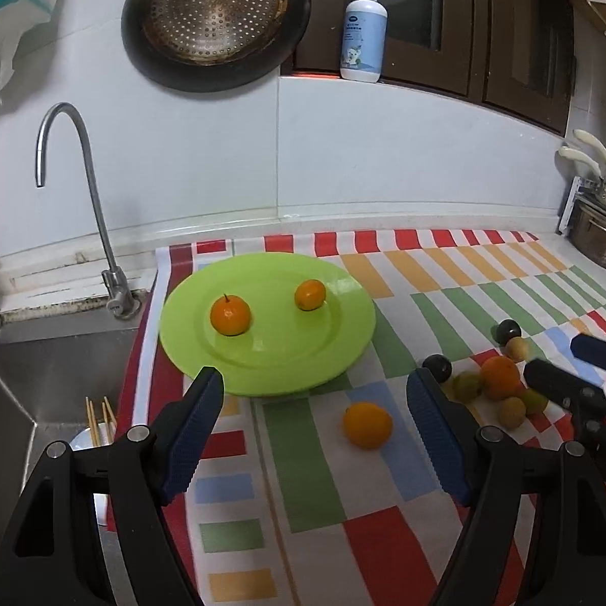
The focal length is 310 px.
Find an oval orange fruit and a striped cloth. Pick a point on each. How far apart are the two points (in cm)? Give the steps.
Oval orange fruit: pixel (229, 316), depth: about 28.2 cm
Striped cloth: pixel (288, 515), depth: about 16.5 cm
Gap in the image plane: about 13.8 cm
Depth gap = 28.2 - 16.5 = 11.7 cm
Total distance = sqrt(gap in the image plane^2 + depth gap^2) = sqrt(13.8^2 + 11.7^2) = 18.1 cm
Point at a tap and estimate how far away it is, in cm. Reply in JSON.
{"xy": [122, 305], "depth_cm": 31.1}
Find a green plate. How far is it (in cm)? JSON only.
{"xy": [291, 350], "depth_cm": 28.6}
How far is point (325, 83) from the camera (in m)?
0.345
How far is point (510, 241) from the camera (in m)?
0.536
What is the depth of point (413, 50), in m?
0.391
